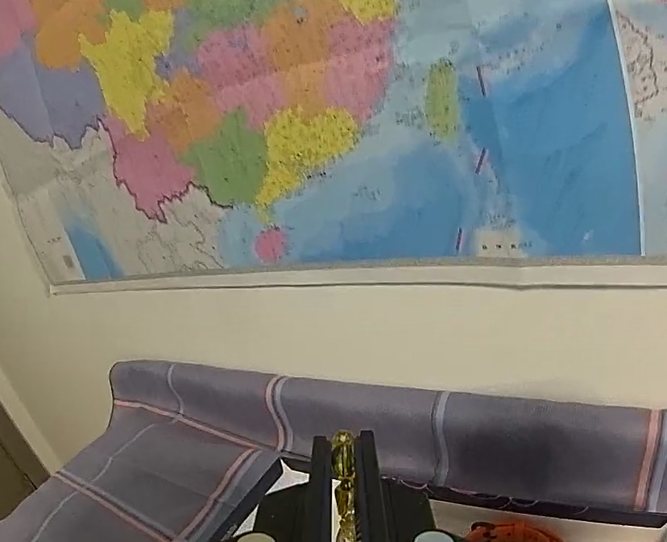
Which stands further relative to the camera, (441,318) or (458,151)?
(441,318)

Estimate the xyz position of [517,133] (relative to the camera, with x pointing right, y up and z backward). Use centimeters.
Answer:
(10.4, 8.1, -26.3)

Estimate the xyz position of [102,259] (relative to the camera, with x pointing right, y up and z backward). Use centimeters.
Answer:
(-28.8, 2.0, -57.2)

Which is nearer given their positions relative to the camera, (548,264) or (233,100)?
(548,264)

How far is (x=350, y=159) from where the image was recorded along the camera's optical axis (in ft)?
1.079

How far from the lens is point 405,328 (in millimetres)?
374

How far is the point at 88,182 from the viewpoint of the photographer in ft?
1.681

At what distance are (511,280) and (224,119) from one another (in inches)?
9.63

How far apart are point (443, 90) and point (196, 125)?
20.9cm

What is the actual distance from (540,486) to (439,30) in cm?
32.2

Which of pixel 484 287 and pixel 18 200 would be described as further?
pixel 18 200

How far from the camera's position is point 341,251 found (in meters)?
0.371

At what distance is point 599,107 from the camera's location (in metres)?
0.230

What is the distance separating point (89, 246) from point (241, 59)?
36.3cm

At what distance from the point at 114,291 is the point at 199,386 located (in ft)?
0.579

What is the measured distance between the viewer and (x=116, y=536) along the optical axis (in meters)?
0.366

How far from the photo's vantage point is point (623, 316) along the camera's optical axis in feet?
0.902

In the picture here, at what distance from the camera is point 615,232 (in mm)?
255

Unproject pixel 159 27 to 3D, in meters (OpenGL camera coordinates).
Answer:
(-0.143, 0.206, -0.357)

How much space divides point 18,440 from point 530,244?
1.565 m

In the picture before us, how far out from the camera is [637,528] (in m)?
0.225

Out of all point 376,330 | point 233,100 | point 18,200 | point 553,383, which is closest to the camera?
point 553,383

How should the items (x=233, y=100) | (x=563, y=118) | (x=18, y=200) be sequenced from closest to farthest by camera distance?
(x=563, y=118)
(x=233, y=100)
(x=18, y=200)
